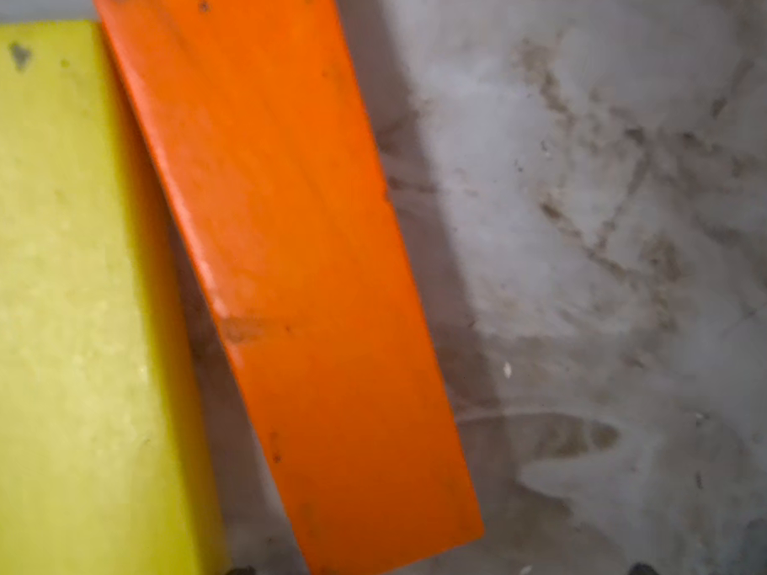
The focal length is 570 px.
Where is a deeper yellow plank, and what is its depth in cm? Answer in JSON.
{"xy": [7, 152], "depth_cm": 7.2}
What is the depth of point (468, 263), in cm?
9.9
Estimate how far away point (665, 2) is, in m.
0.095
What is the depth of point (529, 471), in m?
0.109
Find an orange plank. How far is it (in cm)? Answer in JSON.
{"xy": [221, 23], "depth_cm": 7.3}
